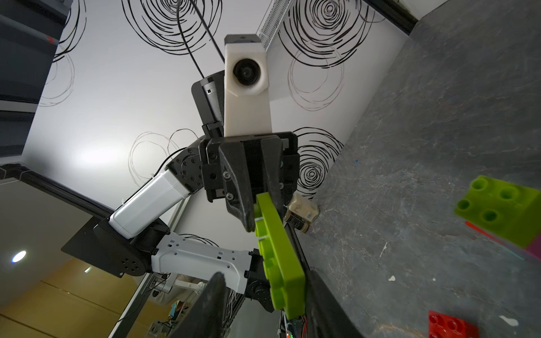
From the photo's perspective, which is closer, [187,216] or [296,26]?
[296,26]

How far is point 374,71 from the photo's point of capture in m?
0.641

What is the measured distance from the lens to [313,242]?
51.1 centimetres

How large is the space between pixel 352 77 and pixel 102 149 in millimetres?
888

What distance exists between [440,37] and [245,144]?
55.6 centimetres

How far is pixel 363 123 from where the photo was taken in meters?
0.562

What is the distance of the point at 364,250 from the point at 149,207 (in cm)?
39.0

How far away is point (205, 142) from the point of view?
0.185m

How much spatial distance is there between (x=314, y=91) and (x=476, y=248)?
21.79 inches

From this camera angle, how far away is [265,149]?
0.526ft

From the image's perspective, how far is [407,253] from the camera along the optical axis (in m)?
0.274

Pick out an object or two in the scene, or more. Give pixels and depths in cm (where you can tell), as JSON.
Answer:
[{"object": "square lime brick", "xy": [500, 208]}, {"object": "loose red brick", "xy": [450, 325], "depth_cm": 18.6}]

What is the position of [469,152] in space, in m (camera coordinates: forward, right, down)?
(0.264, 0.286, -0.021)

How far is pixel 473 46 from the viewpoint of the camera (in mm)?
339

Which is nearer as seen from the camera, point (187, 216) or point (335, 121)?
point (335, 121)

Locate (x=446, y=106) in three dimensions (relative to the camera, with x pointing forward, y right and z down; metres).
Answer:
(0.332, 0.320, -0.102)

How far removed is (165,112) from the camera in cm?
63.9
